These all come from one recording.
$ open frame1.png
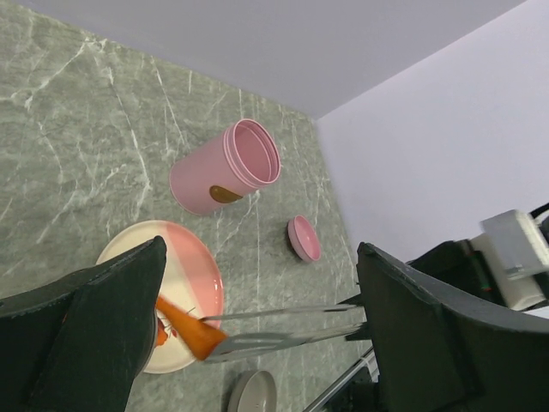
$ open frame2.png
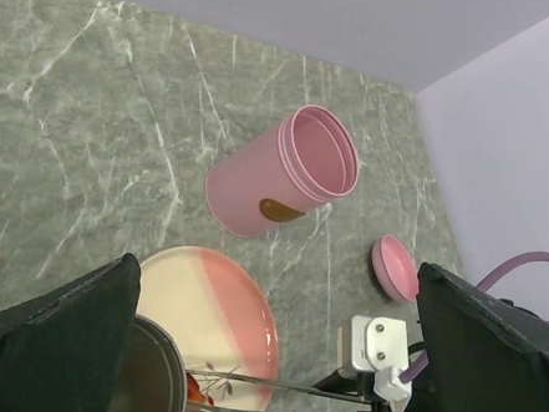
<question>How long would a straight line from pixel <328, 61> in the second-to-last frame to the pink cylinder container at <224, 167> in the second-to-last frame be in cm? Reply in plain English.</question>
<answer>About 49.1 cm apart.</answer>
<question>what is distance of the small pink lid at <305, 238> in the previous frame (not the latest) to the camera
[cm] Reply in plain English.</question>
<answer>That's 80.2 cm.</answer>
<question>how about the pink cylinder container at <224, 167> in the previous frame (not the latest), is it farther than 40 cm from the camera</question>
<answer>yes</answer>
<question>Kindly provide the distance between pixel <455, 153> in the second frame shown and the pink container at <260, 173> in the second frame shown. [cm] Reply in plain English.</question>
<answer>They're about 65.3 cm apart.</answer>
